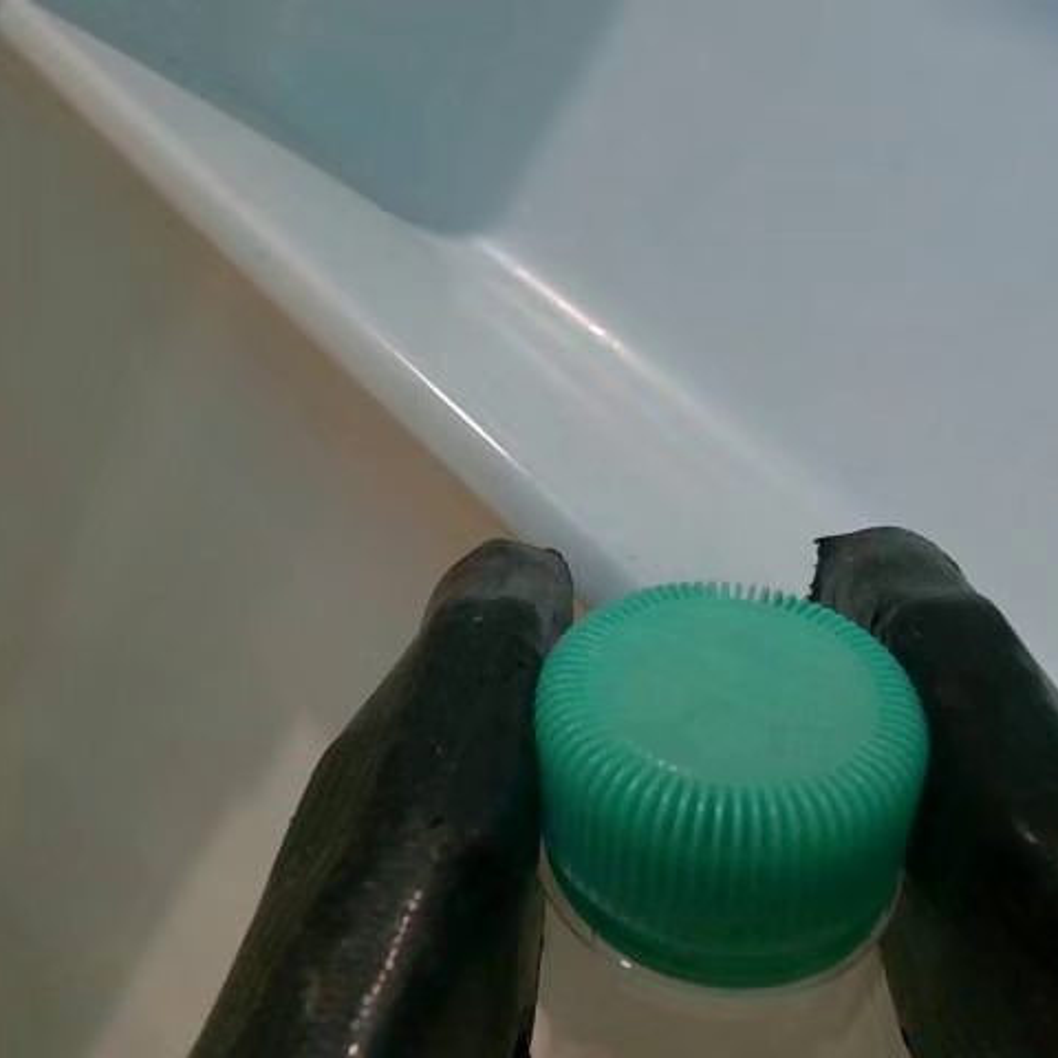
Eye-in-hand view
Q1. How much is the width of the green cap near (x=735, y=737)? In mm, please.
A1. 27 mm

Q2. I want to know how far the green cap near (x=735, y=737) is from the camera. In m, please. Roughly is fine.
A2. 0.06 m

